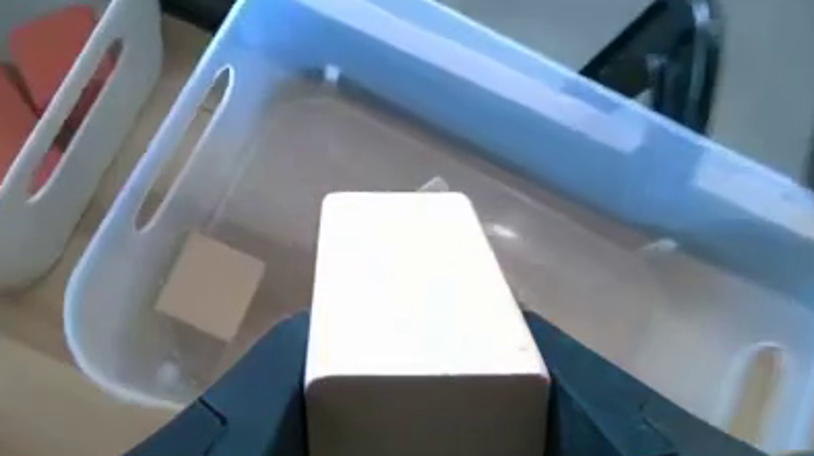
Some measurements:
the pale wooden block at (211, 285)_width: 3.2 cm
